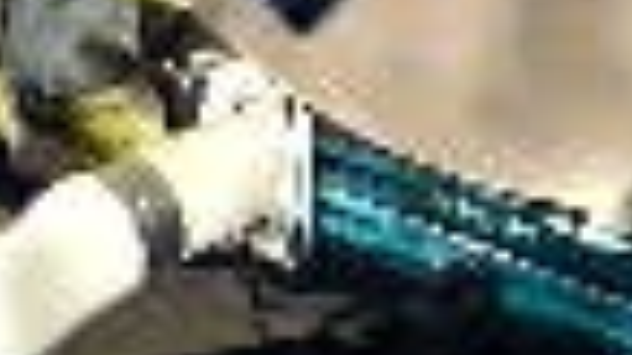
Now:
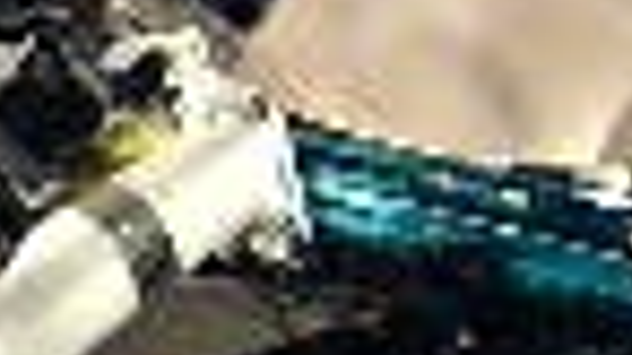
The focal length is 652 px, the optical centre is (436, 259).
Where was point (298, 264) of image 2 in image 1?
[294, 265]
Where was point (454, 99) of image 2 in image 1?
[490, 124]
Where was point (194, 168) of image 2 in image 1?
[214, 154]
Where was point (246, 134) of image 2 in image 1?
[271, 127]
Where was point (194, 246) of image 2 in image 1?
[199, 233]
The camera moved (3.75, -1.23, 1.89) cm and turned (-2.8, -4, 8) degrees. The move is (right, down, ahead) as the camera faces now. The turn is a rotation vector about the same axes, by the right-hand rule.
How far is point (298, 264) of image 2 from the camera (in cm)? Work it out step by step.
Same point in image 1: (294, 265)
Lens distortion: small
Corrected for the turn = (294, 265) rotated by (2.8, 4, -8) degrees = (341, 250)
Shift in x = 341 − 298 = 43 px
Pixels from centre = 341 − 436 = -95 px
Depth = (focal length × move right − pixels from centre × move ahead) / shift = (652 × 3.75 − (-95) × 1.89) / 43 = (2445 − (-179.55)) / 43 = 2624.55 / 43 = 61.0 cm
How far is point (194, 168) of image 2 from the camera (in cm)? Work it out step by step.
Same point in image 1: (214, 154)
Lens distortion: too large to triangulate
Estimated depth ≈ 49.2 cm
